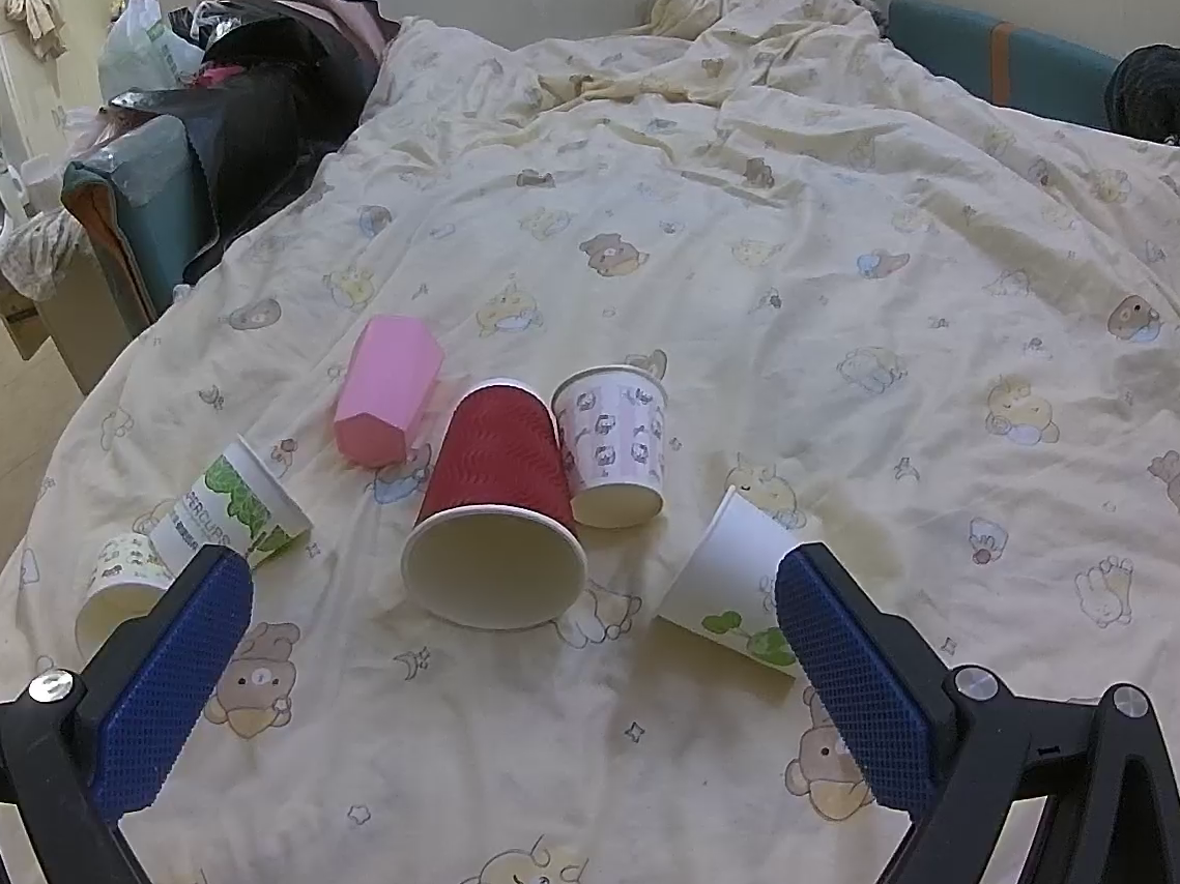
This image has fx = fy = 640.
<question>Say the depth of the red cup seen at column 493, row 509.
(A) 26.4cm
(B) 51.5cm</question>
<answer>(A) 26.4cm</answer>
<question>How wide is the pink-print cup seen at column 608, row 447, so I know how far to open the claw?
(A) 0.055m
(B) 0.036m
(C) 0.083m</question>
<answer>(A) 0.055m</answer>
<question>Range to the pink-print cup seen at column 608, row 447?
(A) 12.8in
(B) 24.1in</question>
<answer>(A) 12.8in</answer>
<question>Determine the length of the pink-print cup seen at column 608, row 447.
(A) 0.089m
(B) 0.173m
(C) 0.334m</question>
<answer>(A) 0.089m</answer>
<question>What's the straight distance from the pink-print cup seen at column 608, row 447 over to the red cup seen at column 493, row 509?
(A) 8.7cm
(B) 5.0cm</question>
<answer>(A) 8.7cm</answer>
